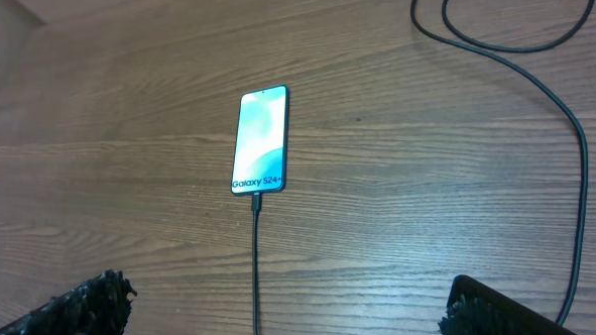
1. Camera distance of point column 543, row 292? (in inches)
11.0
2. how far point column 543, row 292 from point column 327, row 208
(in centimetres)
21.0
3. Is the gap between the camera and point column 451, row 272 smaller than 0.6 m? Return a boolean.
True
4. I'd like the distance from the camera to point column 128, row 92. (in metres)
0.612
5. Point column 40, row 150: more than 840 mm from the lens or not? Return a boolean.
False
